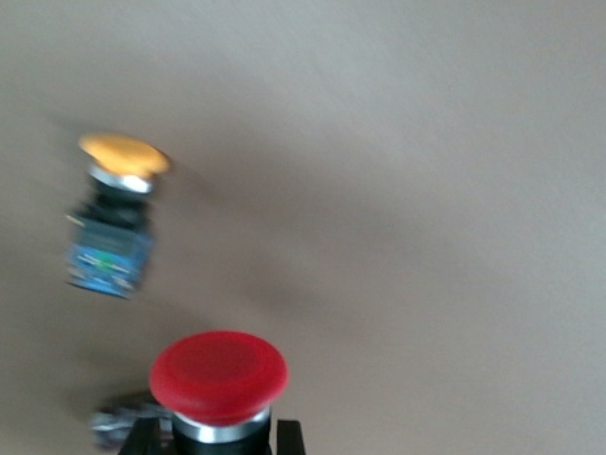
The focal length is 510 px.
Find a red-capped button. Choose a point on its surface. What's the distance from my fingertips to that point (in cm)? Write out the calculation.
Where the fingertips would meet: pixel (220, 451), depth: about 16.4 cm
Red-capped button: pixel (217, 377), depth: about 14.4 cm
Forward = object depth - fingertip depth = 14.4 - 16.4 = -2.0 cm
Right of the fingertips: about 0.0 cm
Down from the fingertips: about -2.8 cm
Straight-line distance = sqrt(forward^2 + right^2 + down^2) = sqrt((-2.0)^2 + 0.0^2 + (-2.8)^2) = 3.4 cm
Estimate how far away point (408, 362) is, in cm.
31.7
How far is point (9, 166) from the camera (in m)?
0.278
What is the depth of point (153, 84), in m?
0.262
